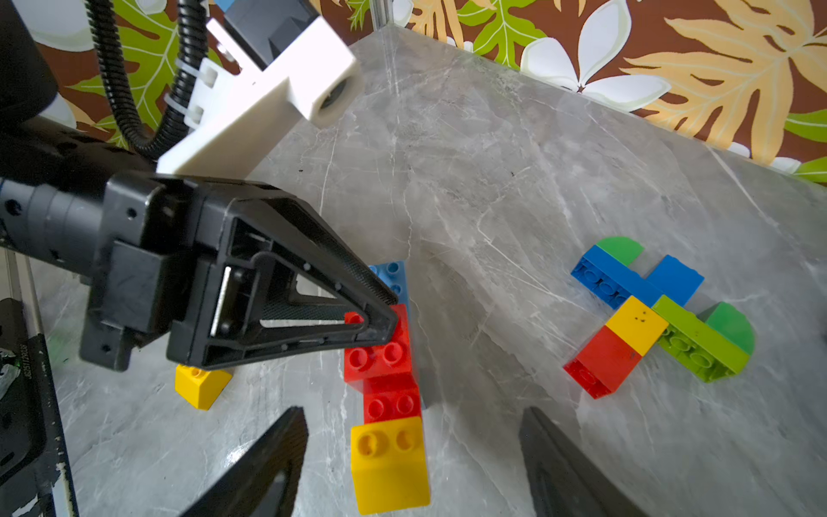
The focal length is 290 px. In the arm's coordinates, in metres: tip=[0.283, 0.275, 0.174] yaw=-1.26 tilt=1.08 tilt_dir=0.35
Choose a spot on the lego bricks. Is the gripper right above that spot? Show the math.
Lego bricks: pixel (385, 358)
Spot straight below the gripper: (420, 435)
Error right in the picture ≈ -0.015 m
Error up in the picture ≈ 0.027 m
Picture right, in the arm's axes = (cos(yaw), sin(yaw)) = (cos(-1.26), sin(-1.26)) = (0.306, -0.952)
Picture up, in the arm's axes = (-sin(yaw), cos(yaw)) = (0.952, 0.306)
Move = error right × picture right + error up × picture up = -0.015 × (0.306, -0.952) + 0.027 × (0.952, 0.306) = (0.021, 0.023) m
Target = tip + move = (0.283, 0.275) + (0.021, 0.023) = (0.304, 0.298) m
Distance to move = √(0.021² + 0.023²) = 0.031 m
Lined up (within 0.02 m)? 0.031 ≥ 0.02, so no
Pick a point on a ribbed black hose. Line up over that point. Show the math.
Ribbed black hose: pixel (107, 58)
Spot straight below the gripper: (420, 435)
Error right in the picture ≈ -0.137 m
Error up in the picture ≈ 0.131 m
Picture right, in the arm's axes = (cos(yaw), sin(yaw)) = (cos(-1.26), sin(-1.26)) = (0.306, -0.952)
Picture up, in the arm's axes = (-sin(yaw), cos(yaw)) = (0.952, 0.306)
Move = error right × picture right + error up × picture up = -0.137 × (0.306, -0.952) + 0.131 × (0.952, 0.306) = (0.083, 0.171) m
Target = tip + move = (0.283, 0.275) + (0.083, 0.171) = (0.366, 0.446) m
Distance to move = √(0.083² + 0.171²) = 0.190 m
Lined up already (within 0.02 m)? 0.190 ≥ 0.02, so no
